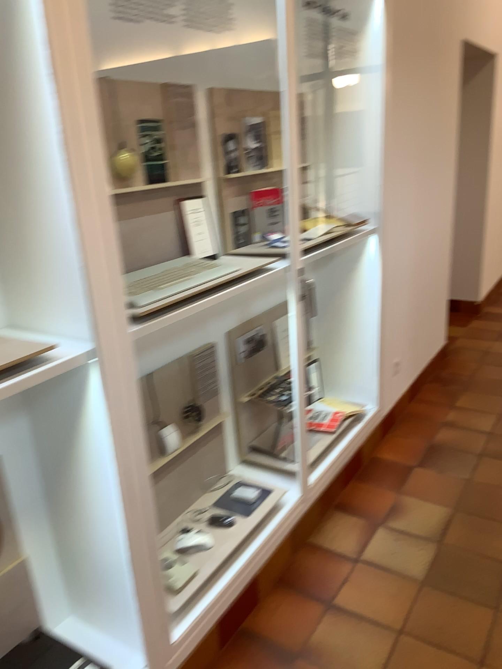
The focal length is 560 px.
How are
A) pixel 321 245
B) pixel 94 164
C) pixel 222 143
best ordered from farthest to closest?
pixel 321 245 > pixel 222 143 > pixel 94 164

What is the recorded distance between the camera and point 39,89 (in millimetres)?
1120

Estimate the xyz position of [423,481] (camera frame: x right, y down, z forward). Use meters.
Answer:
(0.82, 0.73, 2.63)

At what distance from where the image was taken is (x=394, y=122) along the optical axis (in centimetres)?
296

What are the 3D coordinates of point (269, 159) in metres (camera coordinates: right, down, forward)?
(0.08, -0.68, 2.27)

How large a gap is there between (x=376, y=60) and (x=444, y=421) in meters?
1.93

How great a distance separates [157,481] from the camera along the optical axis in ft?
6.62

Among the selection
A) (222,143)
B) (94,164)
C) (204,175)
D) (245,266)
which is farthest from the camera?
(222,143)

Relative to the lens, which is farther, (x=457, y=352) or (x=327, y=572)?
(x=457, y=352)

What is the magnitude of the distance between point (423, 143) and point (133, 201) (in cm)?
190

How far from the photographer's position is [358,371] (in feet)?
9.68

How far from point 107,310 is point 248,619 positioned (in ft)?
4.22

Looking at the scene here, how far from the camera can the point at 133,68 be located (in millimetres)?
1761

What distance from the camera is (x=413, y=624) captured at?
1.87 meters

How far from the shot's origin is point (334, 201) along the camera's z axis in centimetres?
276

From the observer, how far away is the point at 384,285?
9.80 feet

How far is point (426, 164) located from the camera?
302 cm

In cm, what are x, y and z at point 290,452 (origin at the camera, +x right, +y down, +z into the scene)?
(18, 56, 248)

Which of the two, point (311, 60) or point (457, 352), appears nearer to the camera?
point (311, 60)

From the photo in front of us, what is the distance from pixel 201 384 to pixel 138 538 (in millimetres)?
898

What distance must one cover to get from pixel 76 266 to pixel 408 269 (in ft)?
7.71

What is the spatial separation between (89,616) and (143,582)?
37 centimetres

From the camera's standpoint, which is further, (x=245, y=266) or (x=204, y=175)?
(x=204, y=175)
